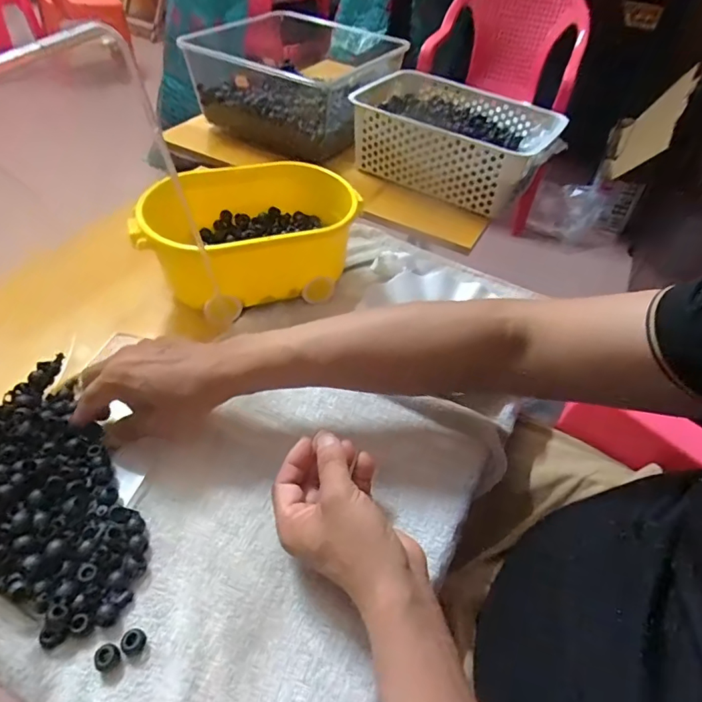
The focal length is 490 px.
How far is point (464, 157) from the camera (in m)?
0.770
